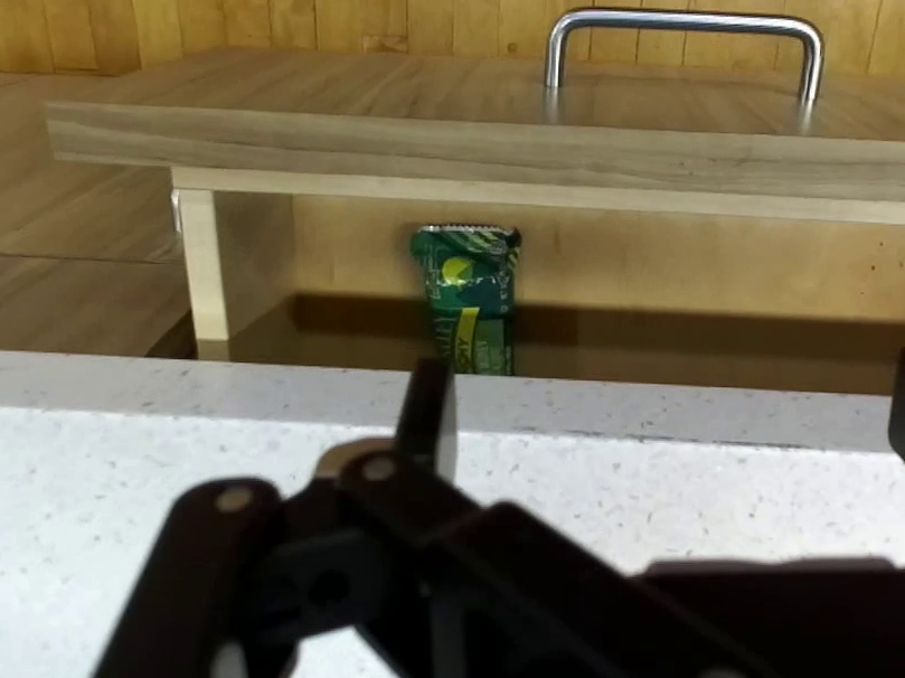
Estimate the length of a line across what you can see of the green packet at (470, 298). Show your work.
Real size ~ 4.0 cm
Endpoints: (426, 296), (513, 301)
Size in the image = sqrt((513 - 426)**2 + (301 - 296)**2) = 87 px
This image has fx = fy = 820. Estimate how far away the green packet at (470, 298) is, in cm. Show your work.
Depth = focal length * real size / size in the image = 820 * 4.0 / 87 = 37.7 cm
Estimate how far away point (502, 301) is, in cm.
38.1
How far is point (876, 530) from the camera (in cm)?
25.7
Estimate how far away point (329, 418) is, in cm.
25.4
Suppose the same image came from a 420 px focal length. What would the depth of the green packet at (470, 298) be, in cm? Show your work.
Depth = focal length * real size / size in the image = 420 * 4.0 / 87 = 19.3 cm
